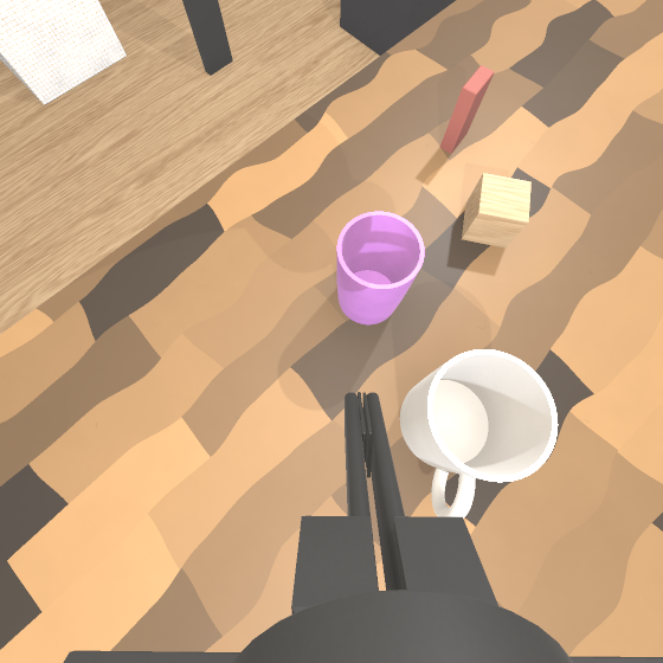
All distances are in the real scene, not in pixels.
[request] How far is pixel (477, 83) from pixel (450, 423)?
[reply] 0.32m
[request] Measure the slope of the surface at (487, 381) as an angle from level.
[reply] 89°
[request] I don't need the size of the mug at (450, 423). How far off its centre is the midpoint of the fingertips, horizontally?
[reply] 0.09m
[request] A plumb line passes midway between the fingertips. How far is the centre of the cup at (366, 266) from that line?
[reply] 0.13m
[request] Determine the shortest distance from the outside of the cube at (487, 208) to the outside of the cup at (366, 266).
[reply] 0.09m
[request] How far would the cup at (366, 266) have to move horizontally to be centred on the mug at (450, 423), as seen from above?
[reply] 0.14m
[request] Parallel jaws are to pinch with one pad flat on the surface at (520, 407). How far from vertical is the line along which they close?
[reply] 90°
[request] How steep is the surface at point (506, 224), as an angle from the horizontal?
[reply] 89°
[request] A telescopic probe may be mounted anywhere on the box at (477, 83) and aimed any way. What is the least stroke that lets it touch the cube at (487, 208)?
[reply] 0.07m
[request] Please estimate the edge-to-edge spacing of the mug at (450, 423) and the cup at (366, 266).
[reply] 0.06m
